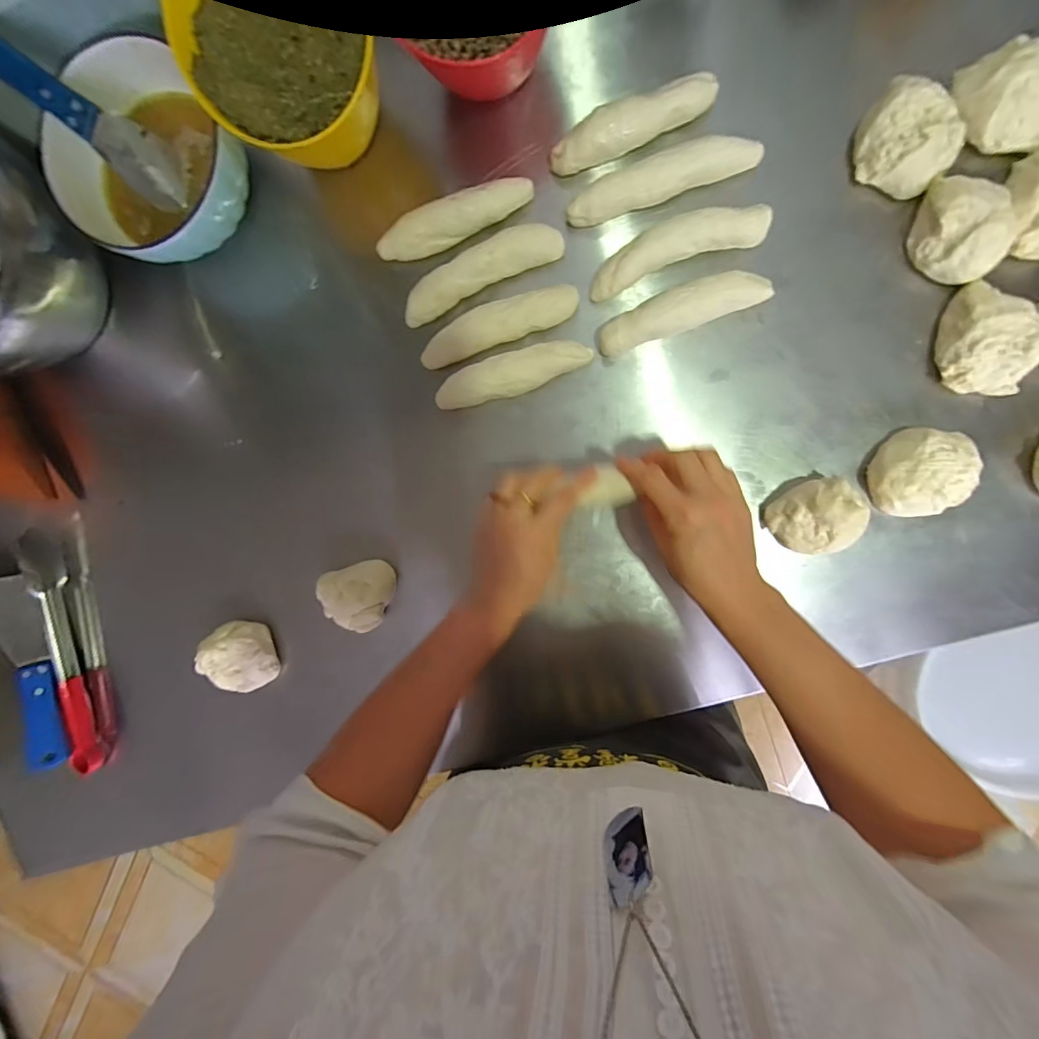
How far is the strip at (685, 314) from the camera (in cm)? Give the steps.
Edges: (597, 344), (769, 280)
Actual size: about 17.3 cm
Apparent size = sqrt((769 - 597)^2 + (344 - 280)^2) = 184 px
Focal length: about 460 px
Depth = focal length * actual size / apparent size = 460 * 17.3 / 184 = 43.2 cm
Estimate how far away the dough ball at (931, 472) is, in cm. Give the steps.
Edges: (864, 470), (982, 470)
Actual size: about 10.6 cm
Apparent size = 982 - 864 = 118 px
Depth = focal length * actual size / apparent size = 460 * 10.6 / 118 = 41.3 cm
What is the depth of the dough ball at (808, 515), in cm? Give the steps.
Edges: (760, 515), (870, 515)
Actual size: about 10.3 cm
Apparent size = 870 - 760 = 110 px
Depth = focal length * actual size / apparent size = 460 * 10.3 / 110 = 43.1 cm
